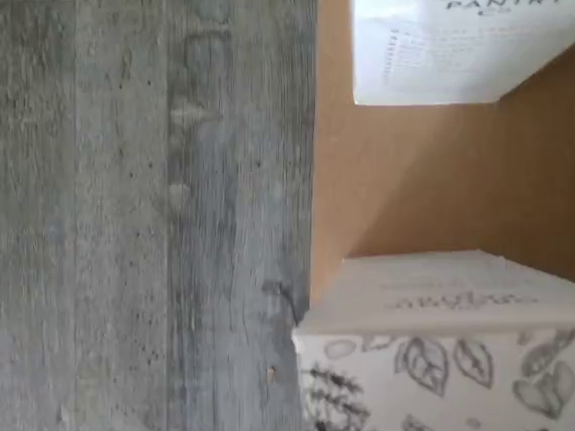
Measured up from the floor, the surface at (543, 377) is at 26 cm.
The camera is 36 cm above the floor.
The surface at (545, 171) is 7 cm above the floor.
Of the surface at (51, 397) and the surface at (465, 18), the surface at (51, 397) is lower.
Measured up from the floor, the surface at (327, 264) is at 7 cm.
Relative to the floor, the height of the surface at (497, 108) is 7 cm.
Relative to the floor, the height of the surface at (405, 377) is 26 cm.
